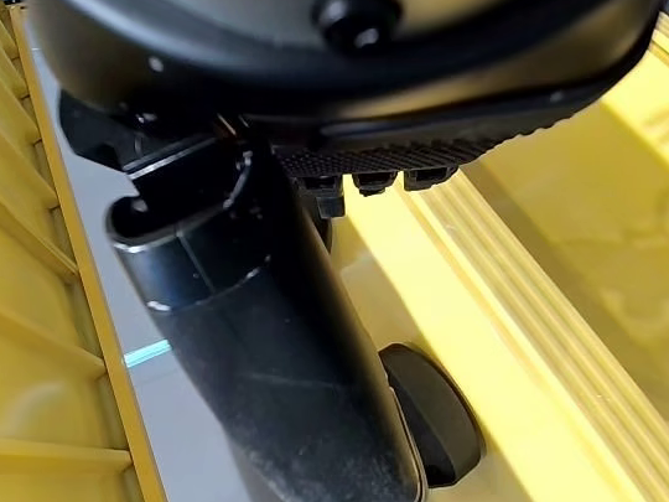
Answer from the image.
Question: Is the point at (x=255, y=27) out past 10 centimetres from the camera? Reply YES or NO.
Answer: NO

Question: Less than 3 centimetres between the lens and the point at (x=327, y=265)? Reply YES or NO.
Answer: NO

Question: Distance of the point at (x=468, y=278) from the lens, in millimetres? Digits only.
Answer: 278

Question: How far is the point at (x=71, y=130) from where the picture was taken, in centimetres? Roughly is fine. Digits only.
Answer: 6

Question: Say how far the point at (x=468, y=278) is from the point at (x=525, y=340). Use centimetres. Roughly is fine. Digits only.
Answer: 6

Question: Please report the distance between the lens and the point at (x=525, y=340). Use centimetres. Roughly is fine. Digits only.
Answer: 25

